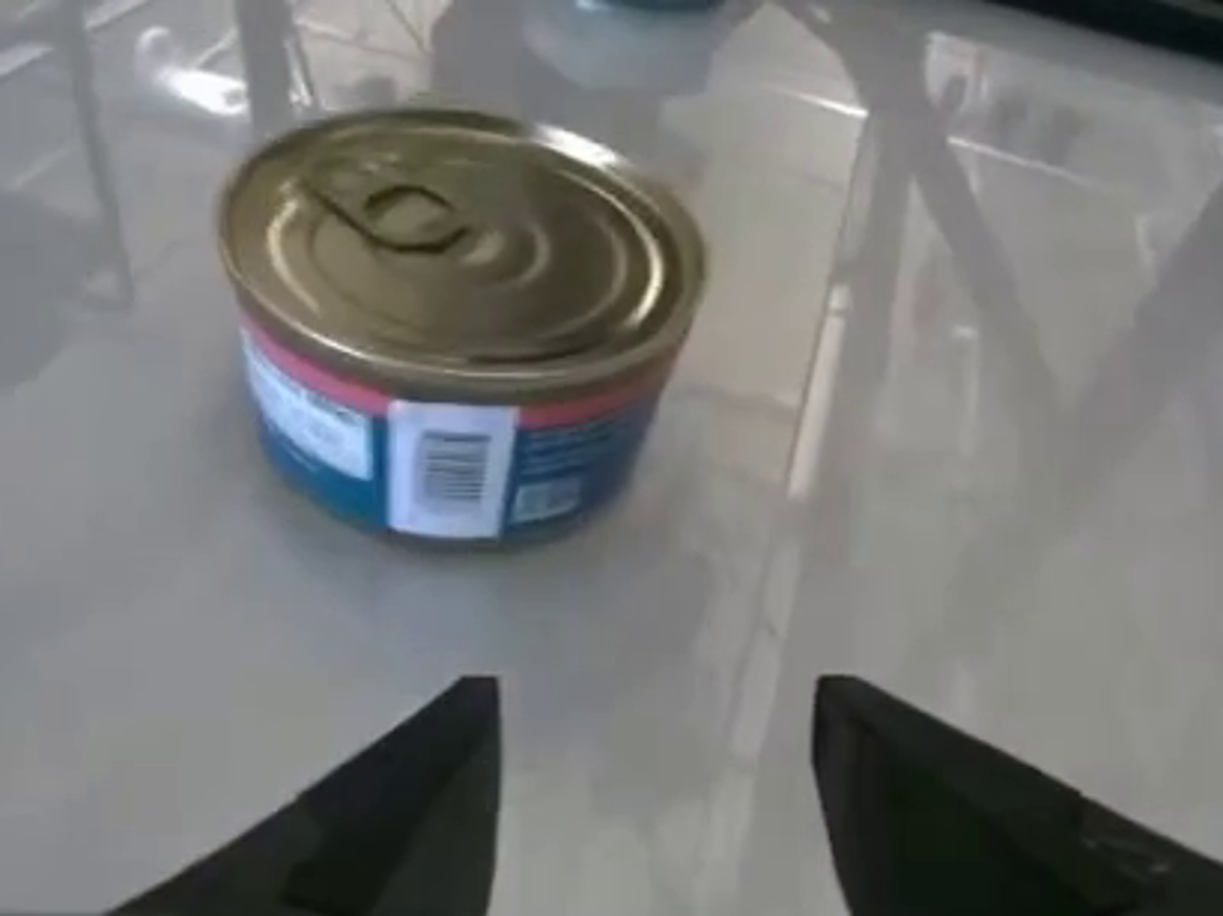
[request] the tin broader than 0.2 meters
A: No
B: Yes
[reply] A
